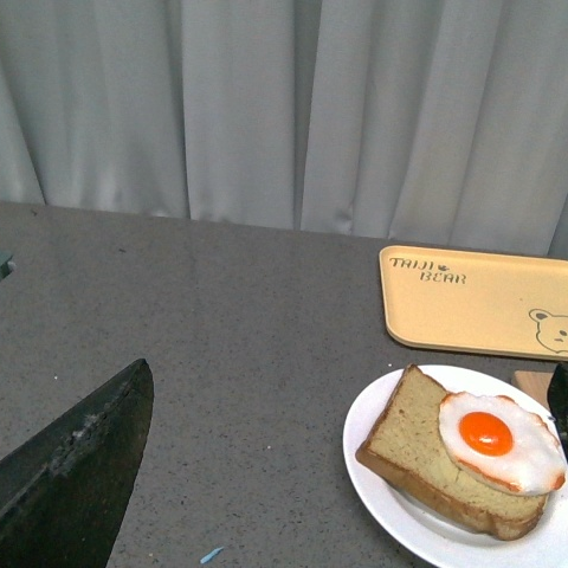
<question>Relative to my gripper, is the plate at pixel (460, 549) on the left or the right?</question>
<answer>right</answer>
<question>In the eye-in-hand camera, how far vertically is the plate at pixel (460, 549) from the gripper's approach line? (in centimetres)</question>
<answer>down: 25 centimeters</answer>
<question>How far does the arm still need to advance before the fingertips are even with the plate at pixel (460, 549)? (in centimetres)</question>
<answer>around 11 centimeters</answer>
